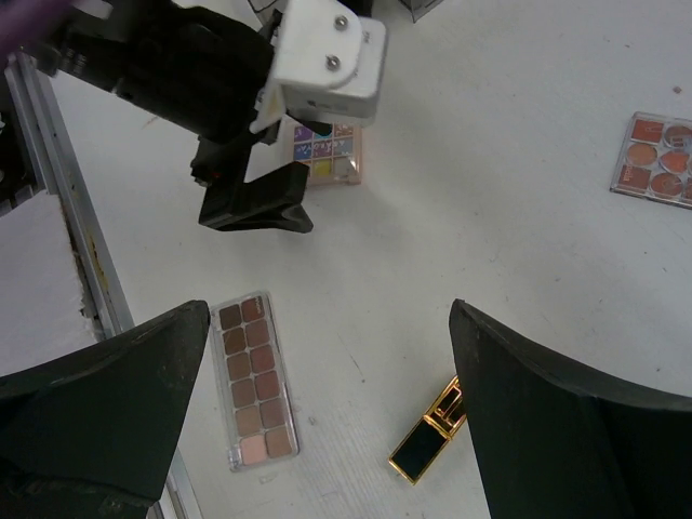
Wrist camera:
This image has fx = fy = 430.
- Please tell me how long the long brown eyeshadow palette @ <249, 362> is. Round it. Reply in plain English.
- In real life, the long brown eyeshadow palette @ <249, 362> is about 13 centimetres long.
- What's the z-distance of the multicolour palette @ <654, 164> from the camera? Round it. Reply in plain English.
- In camera coordinates, the multicolour palette @ <654, 164> has a depth of 31 centimetres.
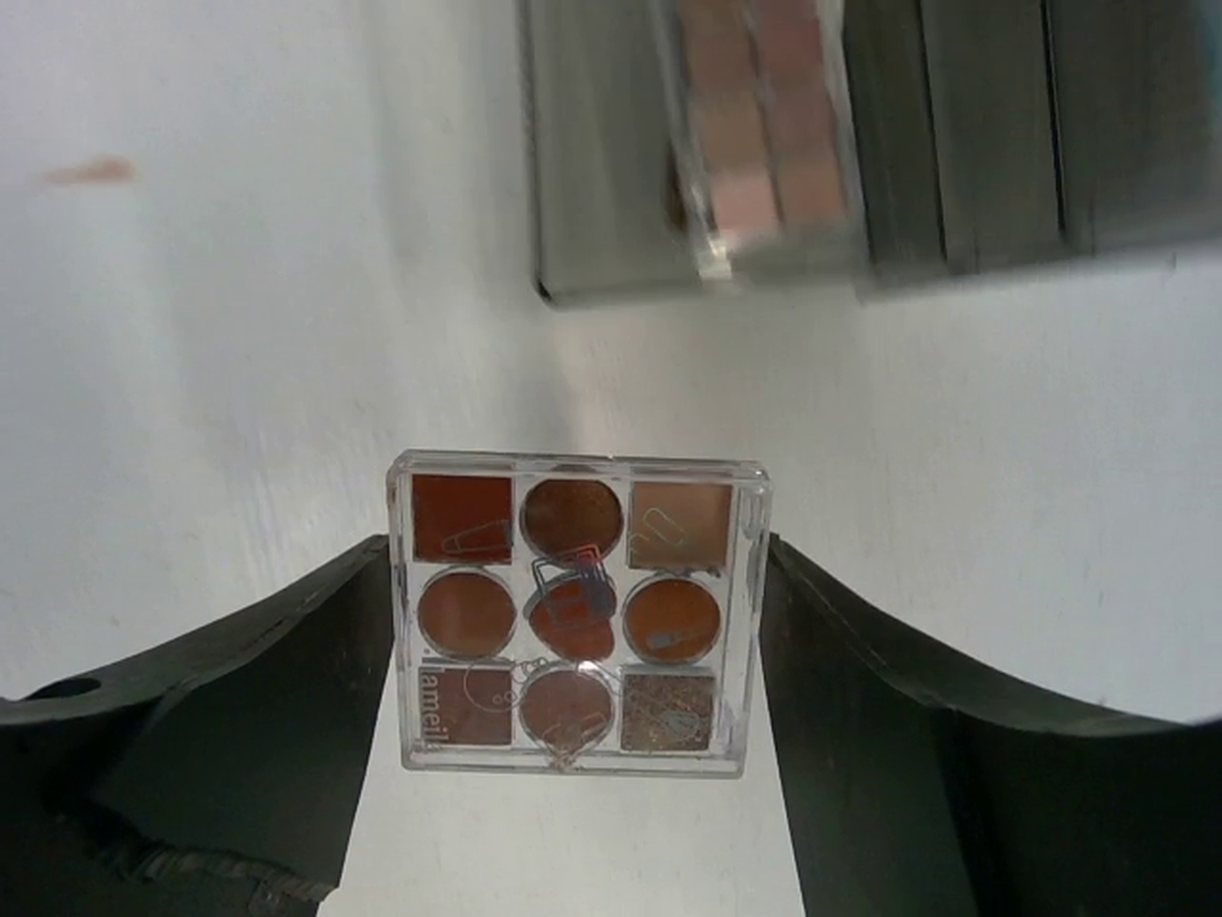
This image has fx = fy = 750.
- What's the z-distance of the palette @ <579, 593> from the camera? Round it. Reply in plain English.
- In camera coordinates, the palette @ <579, 593> has a depth of 14 centimetres.
